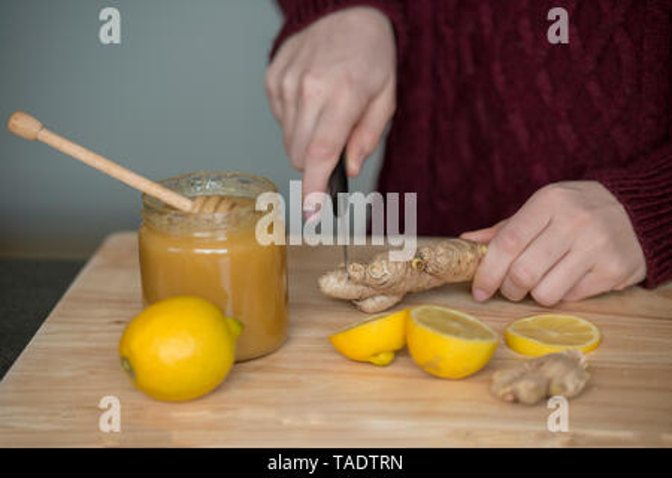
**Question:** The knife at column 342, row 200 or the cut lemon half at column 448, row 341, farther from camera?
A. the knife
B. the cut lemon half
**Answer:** A

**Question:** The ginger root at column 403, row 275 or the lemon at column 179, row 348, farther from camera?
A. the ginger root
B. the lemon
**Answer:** A

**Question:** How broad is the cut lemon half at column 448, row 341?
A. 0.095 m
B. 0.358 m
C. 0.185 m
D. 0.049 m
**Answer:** D

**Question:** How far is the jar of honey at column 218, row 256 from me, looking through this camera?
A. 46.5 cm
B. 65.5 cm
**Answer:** B

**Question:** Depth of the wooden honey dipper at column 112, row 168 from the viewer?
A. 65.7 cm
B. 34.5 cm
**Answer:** A

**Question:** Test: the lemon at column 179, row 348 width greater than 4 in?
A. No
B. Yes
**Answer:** A

